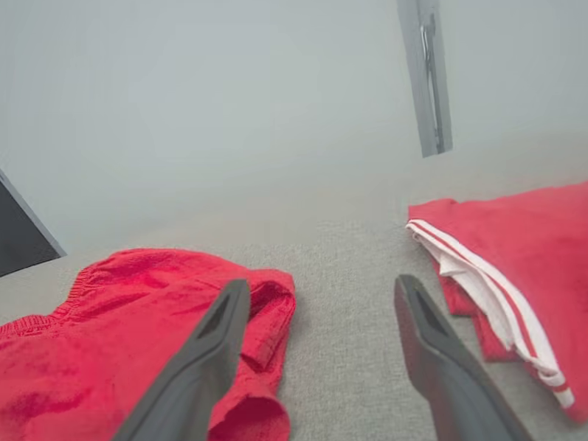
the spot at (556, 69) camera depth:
68.0cm.
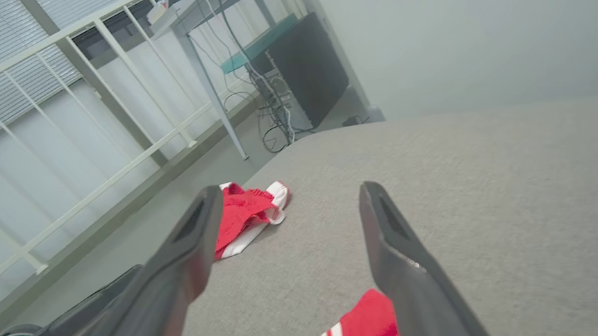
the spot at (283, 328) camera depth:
30.4cm.
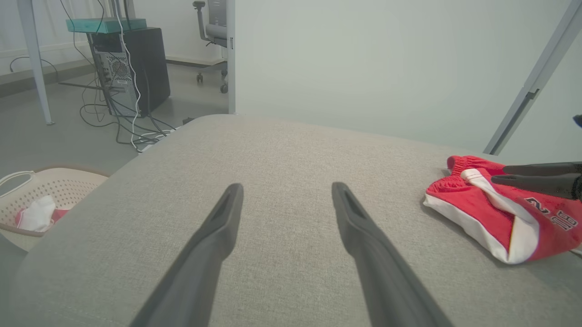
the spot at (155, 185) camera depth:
30.7cm.
